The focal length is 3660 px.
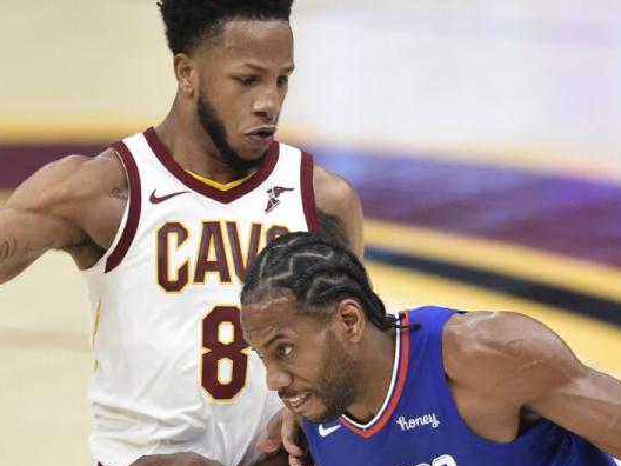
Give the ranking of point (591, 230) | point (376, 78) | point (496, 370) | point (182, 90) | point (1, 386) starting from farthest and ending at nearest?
point (376, 78) → point (591, 230) → point (1, 386) → point (182, 90) → point (496, 370)

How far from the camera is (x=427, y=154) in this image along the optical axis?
85.8 feet

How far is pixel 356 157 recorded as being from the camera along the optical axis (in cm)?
2584

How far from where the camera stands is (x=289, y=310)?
8978 millimetres

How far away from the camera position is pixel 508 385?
889 cm

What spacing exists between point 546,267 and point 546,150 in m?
4.56

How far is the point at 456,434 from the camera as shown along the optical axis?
29.9ft

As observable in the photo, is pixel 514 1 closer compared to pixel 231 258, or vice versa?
pixel 231 258

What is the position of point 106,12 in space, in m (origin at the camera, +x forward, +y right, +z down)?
(33.07, -1.84, -1.99)

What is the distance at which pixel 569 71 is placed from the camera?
29795 millimetres

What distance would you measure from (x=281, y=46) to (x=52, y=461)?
696 centimetres

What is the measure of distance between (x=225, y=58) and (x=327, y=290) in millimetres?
1443

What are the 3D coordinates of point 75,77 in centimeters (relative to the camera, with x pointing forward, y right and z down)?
(2934, -188, -125)

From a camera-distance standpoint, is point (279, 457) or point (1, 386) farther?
point (1, 386)

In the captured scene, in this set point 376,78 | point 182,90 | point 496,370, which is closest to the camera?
point 496,370

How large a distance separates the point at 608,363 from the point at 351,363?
9.89m

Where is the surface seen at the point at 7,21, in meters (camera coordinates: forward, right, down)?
(32.65, -2.70, -1.88)

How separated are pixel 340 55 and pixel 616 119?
4.02 metres

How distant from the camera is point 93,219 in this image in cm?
1038

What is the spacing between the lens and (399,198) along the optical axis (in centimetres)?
2417

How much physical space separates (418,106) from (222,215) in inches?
701

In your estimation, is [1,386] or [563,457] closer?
[563,457]

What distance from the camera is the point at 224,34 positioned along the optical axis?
1041cm
